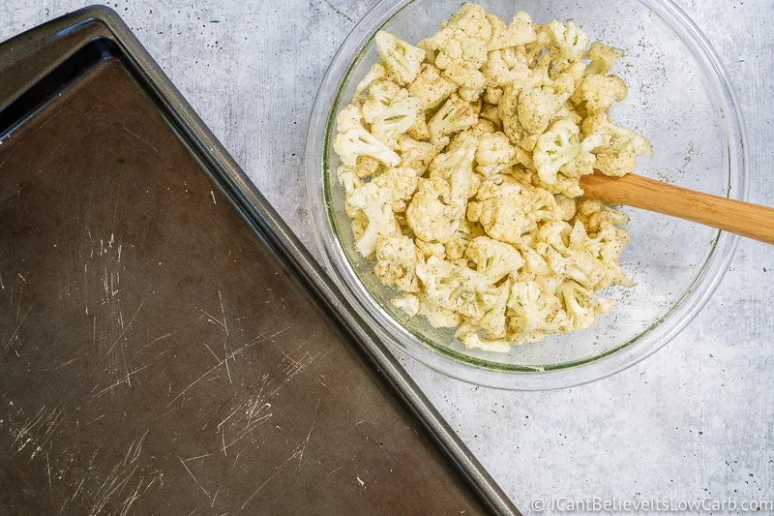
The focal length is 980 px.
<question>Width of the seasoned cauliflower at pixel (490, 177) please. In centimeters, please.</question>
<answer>18.0 centimeters</answer>
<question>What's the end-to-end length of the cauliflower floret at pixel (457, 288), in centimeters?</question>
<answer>4.9 centimeters</answer>
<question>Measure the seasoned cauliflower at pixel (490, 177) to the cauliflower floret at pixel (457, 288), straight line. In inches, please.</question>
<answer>2.7 inches</answer>
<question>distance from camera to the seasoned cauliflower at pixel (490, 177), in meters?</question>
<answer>0.580 meters</answer>
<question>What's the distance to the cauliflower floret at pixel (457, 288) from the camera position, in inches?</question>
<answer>22.3 inches</answer>
